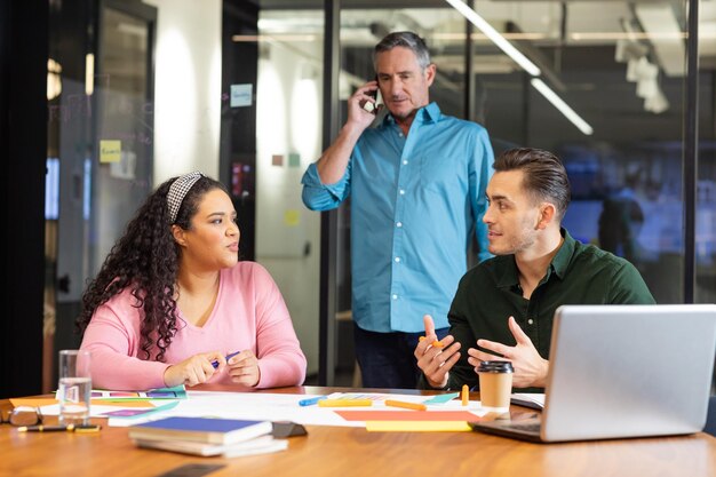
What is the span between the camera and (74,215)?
5582 millimetres

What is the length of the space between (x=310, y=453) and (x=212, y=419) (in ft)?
0.73

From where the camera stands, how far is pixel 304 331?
16.9 feet

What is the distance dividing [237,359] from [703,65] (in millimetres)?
2763

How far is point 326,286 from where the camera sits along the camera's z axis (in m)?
5.10

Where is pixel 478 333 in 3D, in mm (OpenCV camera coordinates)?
(341, 268, 3141)

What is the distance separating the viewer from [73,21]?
5.60 m

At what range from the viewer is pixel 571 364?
2.09 metres

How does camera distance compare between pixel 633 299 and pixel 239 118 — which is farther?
pixel 239 118

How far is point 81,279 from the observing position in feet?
18.4

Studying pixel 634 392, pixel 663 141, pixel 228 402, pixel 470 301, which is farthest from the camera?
pixel 663 141

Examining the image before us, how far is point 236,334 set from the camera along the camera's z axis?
3.26 meters

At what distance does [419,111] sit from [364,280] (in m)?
0.67

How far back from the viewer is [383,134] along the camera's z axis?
4262 mm

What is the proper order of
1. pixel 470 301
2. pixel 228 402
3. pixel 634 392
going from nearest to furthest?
pixel 634 392 → pixel 228 402 → pixel 470 301

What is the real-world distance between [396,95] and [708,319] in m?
2.07

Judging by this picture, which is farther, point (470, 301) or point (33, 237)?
point (33, 237)

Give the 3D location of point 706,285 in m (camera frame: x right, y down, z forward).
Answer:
(1.52, 0.20, 4.84)

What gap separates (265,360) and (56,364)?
289 centimetres

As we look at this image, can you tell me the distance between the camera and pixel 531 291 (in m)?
3.13

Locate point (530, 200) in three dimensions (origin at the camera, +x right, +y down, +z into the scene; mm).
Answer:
(495, -109, 3197)

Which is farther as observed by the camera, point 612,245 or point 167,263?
point 612,245

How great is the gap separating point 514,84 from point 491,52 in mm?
180
